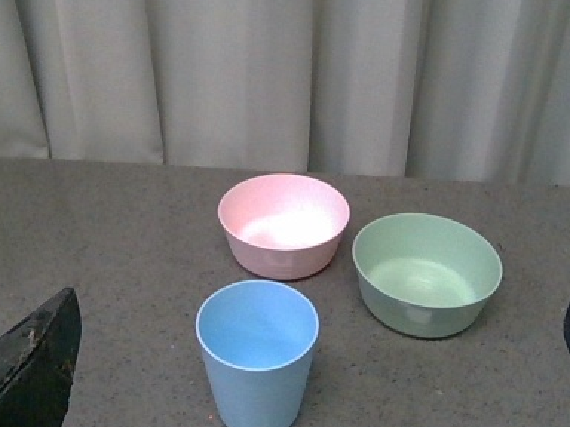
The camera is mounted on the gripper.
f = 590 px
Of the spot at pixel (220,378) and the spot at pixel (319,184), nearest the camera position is the spot at pixel (220,378).
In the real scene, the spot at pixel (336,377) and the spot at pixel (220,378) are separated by 11.2 cm, point to point.
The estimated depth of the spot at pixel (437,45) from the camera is 62.9 cm.
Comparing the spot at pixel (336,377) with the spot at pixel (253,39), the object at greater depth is the spot at pixel (253,39).
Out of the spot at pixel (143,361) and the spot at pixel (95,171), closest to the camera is the spot at pixel (143,361).
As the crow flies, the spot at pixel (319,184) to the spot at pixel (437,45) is 20.7 cm.
